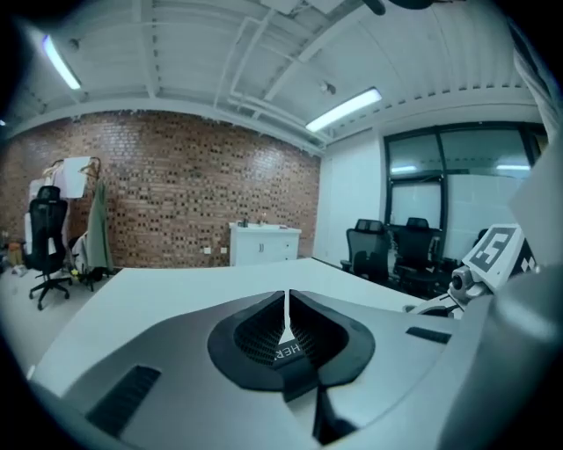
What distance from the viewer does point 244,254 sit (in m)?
1.625

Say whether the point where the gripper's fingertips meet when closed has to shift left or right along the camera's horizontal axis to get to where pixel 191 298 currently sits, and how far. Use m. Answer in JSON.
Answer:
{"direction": "left", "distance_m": 0.239}

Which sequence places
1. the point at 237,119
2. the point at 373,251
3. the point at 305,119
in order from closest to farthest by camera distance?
1. the point at 373,251
2. the point at 237,119
3. the point at 305,119

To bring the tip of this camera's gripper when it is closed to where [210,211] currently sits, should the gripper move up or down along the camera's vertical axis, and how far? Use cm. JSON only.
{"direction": "up", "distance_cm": 25.5}

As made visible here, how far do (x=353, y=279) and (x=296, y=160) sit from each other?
97.96 inches

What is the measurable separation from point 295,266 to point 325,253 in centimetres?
222.7

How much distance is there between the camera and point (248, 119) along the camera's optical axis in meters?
1.761

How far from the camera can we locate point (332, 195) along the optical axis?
2536 millimetres

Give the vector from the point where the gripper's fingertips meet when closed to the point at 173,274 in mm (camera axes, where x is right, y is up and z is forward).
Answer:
(-371, -105, 228)

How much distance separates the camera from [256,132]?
1.961m

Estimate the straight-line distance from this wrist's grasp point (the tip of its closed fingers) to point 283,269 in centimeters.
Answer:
42.6

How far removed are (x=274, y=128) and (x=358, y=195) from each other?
1.852 meters

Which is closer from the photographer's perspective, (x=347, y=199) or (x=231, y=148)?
(x=231, y=148)

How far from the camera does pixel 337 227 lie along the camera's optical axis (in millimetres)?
2413

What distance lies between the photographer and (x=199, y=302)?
0.822 ft

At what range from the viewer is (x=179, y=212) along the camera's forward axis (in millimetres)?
1510

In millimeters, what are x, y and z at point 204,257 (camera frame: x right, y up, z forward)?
(-1206, -477, 1744)

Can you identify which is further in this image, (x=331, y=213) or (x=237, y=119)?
(x=331, y=213)

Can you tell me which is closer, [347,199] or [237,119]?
[237,119]

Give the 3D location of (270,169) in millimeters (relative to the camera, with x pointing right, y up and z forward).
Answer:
(-284, 970, 2181)

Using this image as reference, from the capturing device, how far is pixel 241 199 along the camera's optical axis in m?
1.972

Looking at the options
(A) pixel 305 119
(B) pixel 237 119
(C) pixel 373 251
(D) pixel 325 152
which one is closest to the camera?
(C) pixel 373 251

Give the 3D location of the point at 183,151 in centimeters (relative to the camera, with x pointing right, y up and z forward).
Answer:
(-143.2, 102.5, 143.3)

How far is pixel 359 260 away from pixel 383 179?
4.864ft

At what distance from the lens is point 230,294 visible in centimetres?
30.8

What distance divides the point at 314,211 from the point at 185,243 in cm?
241.8

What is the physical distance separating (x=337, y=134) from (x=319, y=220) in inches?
72.08
